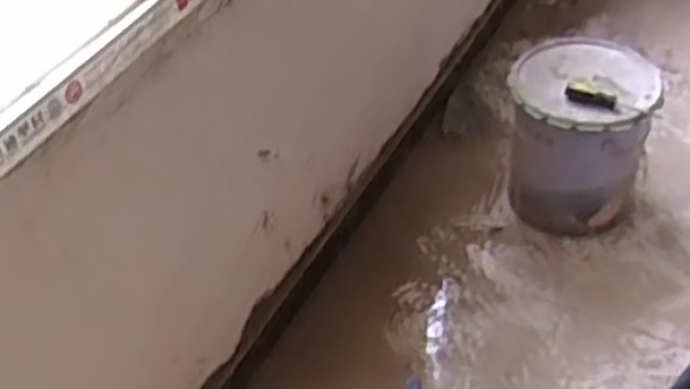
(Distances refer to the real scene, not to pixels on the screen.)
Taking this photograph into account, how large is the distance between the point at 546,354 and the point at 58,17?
1045 mm

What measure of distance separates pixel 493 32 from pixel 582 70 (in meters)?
0.557

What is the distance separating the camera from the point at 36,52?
1167 millimetres

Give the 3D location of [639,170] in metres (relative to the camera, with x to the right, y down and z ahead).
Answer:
(0.608, -0.049, 1.840)

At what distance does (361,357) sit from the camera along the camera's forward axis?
1.645 metres

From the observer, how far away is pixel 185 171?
4.308 feet

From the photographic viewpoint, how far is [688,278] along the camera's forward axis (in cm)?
177.8

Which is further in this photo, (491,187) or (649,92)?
(491,187)

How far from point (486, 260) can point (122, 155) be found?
0.883m

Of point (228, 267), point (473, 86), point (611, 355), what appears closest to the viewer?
point (228, 267)

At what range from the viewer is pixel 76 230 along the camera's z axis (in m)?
1.141

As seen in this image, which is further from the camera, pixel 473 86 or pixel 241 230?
pixel 473 86

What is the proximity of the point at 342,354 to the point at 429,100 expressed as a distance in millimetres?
718

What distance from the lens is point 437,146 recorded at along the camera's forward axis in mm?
2061

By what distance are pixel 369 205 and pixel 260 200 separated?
43.4cm

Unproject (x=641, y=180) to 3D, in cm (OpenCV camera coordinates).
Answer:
(63.0, -2.9, 189.4)

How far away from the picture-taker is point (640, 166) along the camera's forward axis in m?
1.832

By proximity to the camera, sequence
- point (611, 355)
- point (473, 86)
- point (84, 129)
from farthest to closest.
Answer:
point (473, 86), point (611, 355), point (84, 129)

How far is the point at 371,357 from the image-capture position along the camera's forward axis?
5.414 feet

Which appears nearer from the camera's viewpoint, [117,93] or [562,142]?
[117,93]

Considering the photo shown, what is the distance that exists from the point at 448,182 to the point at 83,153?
1087mm

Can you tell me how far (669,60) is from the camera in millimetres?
2309

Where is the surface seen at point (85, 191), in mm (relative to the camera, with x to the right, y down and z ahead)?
(-334, -4, 1124)
